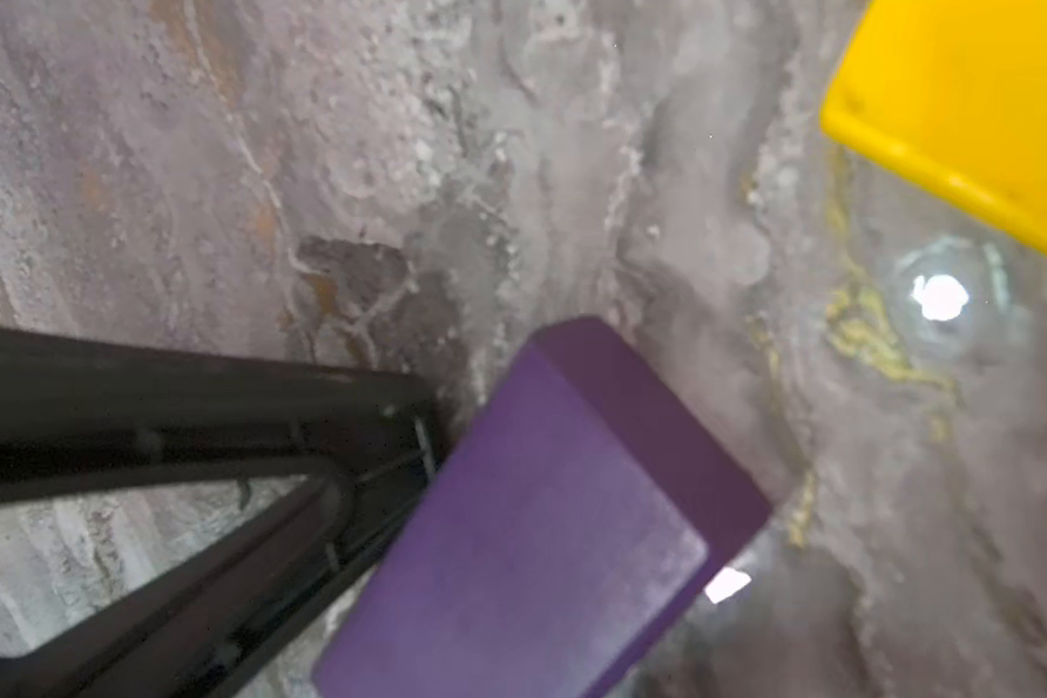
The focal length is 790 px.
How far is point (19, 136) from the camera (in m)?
0.152
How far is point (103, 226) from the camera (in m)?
0.142
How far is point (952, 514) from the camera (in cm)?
7.8
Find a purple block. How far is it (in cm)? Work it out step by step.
Location: (586, 510)
Edges: (422, 499), (617, 679)
Span in pixels = √((617 − 422)² + (679 − 499)²) = 265 px
True span ≈ 2.8 cm
Distance = focal length × true span / span in pixels = 790 × 2.8 / 265 = 8.3 cm
